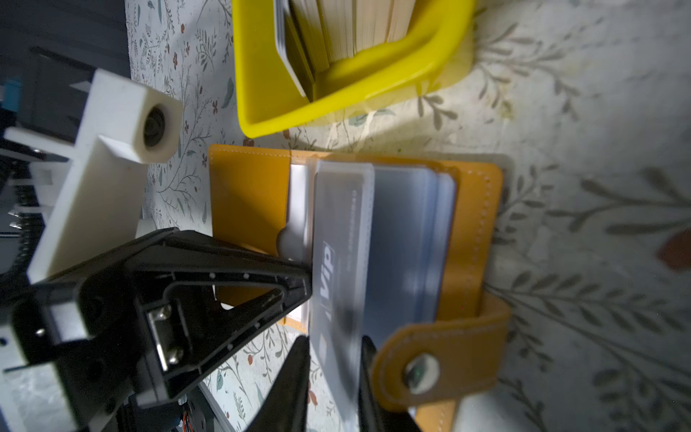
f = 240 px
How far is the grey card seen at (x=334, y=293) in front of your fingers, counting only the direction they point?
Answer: About 2.0 centimetres, forward only.
